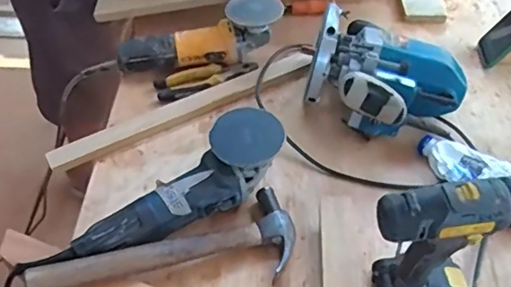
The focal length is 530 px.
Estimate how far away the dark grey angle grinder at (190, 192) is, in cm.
69.0
